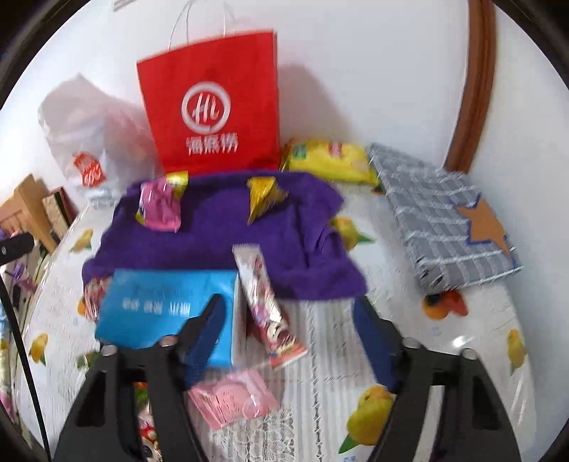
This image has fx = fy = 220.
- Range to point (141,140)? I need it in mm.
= 331
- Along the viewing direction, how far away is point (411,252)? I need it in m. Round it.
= 0.26
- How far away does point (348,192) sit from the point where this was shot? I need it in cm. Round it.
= 37
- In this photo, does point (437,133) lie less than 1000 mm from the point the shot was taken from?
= Yes
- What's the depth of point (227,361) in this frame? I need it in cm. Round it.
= 14
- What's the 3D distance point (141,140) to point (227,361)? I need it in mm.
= 427
